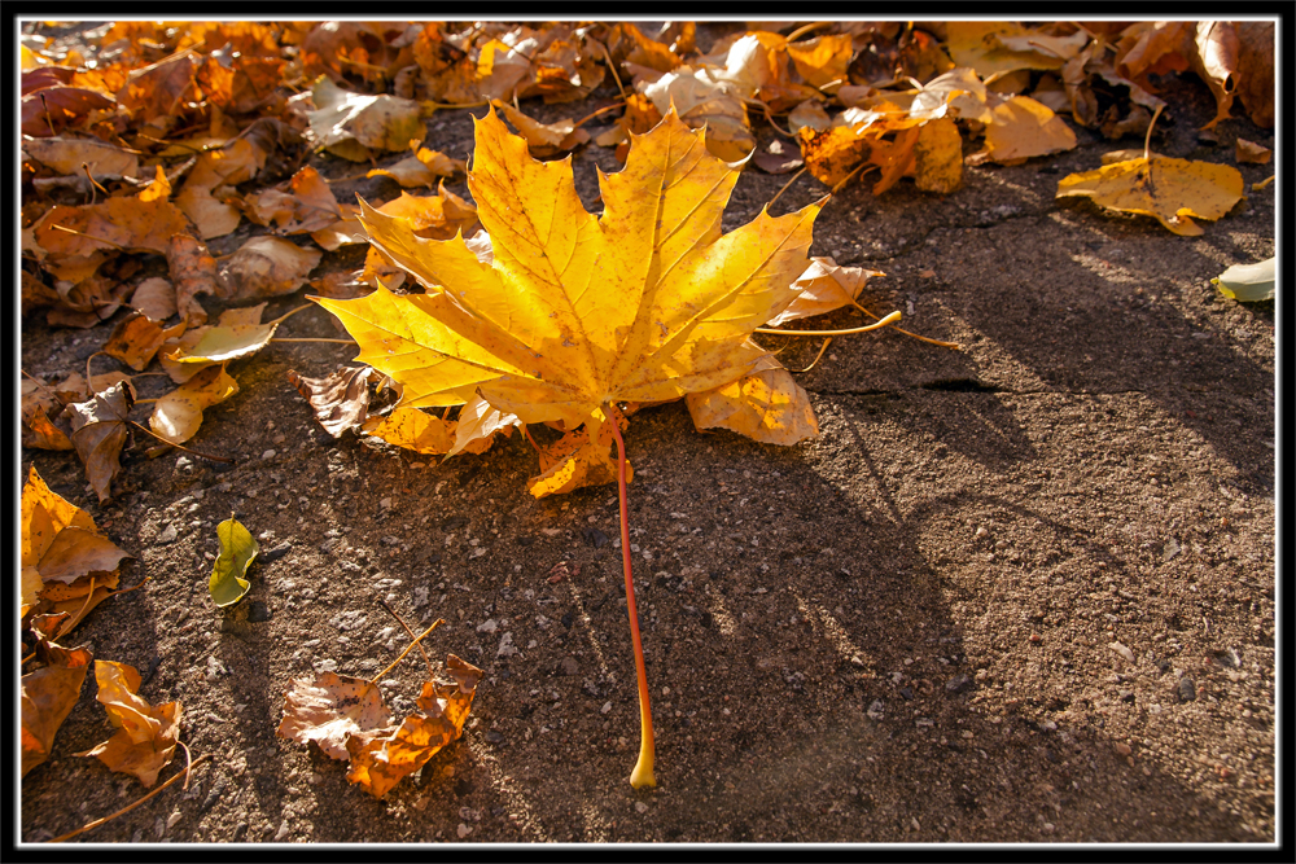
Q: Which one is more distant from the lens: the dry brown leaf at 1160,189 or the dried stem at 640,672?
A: the dry brown leaf
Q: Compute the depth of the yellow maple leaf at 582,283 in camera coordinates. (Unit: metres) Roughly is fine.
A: I'd estimate 0.25 m.
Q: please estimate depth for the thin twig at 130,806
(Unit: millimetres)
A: I'd estimate 232 mm.
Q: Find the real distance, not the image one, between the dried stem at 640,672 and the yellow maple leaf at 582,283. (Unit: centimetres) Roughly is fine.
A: About 11 cm apart.
